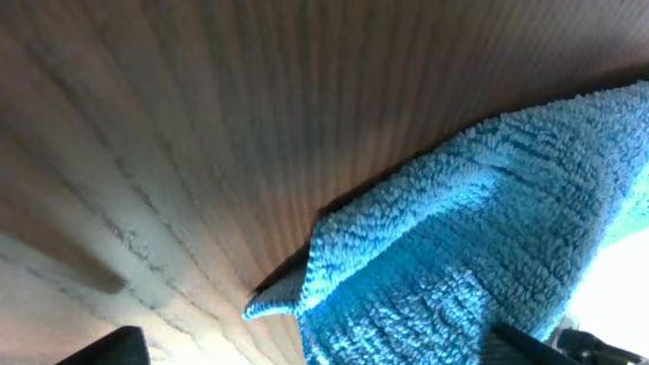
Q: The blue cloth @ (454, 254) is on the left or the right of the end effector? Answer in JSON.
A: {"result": "right"}
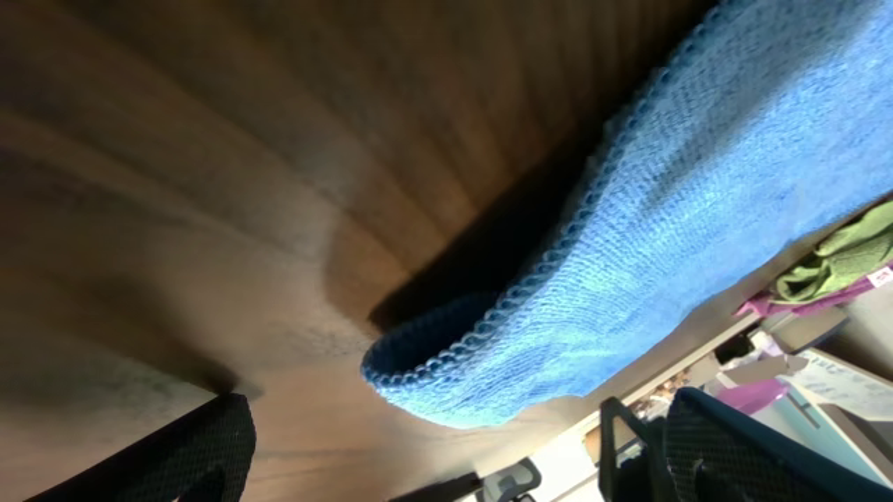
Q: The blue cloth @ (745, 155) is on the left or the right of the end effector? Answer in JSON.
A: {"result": "right"}
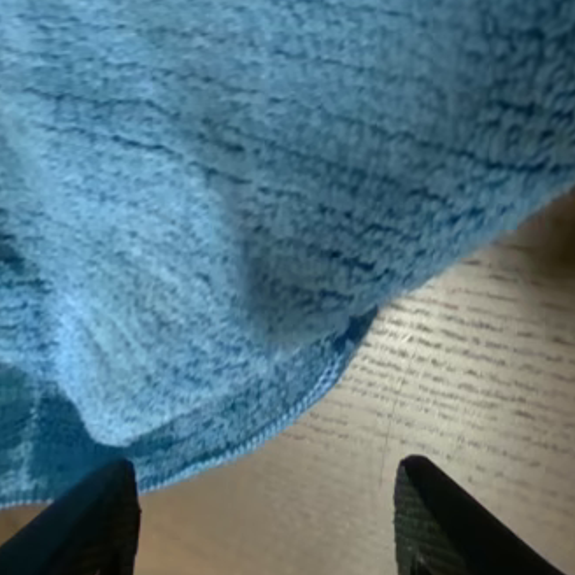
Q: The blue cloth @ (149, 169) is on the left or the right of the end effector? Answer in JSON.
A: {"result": "left"}
